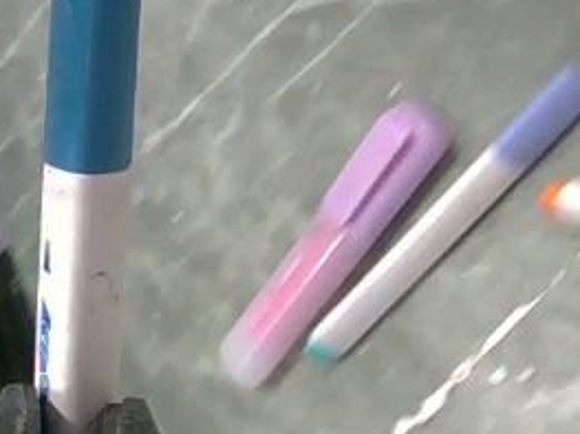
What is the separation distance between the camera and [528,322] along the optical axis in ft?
0.939

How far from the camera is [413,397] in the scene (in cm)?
30.8

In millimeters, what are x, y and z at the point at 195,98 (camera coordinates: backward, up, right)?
(-426, 52, -43)

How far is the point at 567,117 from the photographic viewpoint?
286mm

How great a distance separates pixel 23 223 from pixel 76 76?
1.365ft

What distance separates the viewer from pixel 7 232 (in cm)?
54.0

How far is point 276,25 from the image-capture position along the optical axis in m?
0.394

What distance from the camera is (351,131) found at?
0.353 metres

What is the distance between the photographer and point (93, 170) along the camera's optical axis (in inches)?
5.16

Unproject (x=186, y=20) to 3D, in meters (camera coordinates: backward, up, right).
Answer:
(-0.443, 0.089, -0.049)

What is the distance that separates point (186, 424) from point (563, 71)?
0.653 feet

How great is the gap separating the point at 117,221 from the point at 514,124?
0.182 metres

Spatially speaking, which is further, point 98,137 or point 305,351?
point 305,351

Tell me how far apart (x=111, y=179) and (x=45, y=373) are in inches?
1.24

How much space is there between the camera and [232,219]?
0.390 m

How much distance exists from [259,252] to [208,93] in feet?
0.271

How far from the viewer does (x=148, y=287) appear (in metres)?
0.425

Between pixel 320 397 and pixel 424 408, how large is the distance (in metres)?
0.045

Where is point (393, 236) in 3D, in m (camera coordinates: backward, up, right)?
(-0.326, -0.007, 0.032)
